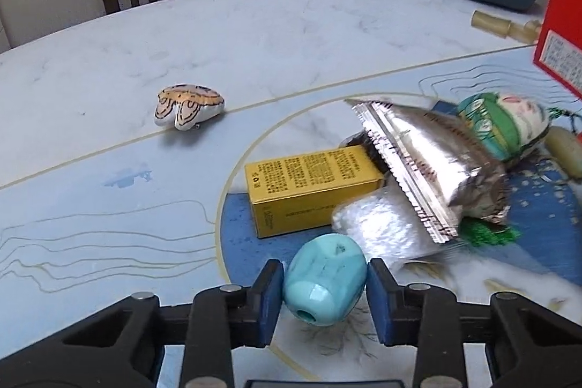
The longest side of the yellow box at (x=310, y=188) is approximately 7.3 cm.
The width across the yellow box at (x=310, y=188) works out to 4.2 cm.
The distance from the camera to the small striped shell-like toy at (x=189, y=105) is 26.9 cm.
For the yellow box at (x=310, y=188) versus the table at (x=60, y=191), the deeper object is the table.
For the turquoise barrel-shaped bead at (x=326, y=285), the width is 3.0 cm.
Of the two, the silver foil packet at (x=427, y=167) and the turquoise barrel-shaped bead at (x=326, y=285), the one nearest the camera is the turquoise barrel-shaped bead.
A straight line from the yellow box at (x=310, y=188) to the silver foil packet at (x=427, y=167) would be 6.2 cm long.
